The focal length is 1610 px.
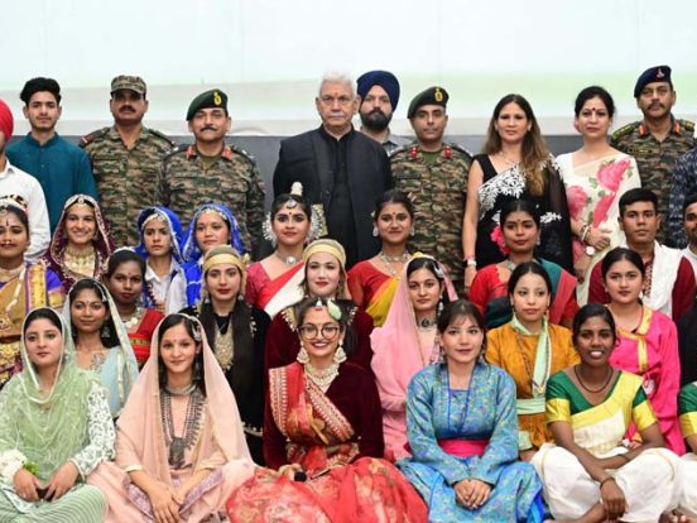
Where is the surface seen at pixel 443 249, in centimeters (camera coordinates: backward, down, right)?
(-841, -6, 50)

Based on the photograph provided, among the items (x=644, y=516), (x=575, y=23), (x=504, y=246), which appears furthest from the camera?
(x=575, y=23)

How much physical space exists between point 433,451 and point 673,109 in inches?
184

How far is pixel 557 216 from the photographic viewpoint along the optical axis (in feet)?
26.7

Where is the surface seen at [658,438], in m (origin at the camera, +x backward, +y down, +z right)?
(-6.87, 0.76, 1.33)

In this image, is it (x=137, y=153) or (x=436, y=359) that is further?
(x=137, y=153)

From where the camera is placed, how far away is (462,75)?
1103 centimetres

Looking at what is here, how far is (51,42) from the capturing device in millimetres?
11326

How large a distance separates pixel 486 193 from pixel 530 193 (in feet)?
0.75

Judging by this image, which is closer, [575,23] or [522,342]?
[522,342]

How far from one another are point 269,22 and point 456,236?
10.8 ft

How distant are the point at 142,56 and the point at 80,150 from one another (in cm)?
258

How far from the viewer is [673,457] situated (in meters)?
6.65

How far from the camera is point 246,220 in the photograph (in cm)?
871

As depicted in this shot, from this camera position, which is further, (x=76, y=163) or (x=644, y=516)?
(x=76, y=163)

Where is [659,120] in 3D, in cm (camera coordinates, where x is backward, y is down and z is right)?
(-875, -77, 169)

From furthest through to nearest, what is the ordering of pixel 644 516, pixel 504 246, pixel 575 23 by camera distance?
pixel 575 23 > pixel 504 246 > pixel 644 516

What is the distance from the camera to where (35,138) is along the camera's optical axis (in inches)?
348

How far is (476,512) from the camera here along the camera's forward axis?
21.6 feet

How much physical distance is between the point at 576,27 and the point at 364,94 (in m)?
2.25

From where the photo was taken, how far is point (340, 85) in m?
8.53

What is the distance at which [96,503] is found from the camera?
660cm

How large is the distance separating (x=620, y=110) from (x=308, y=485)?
4997 mm
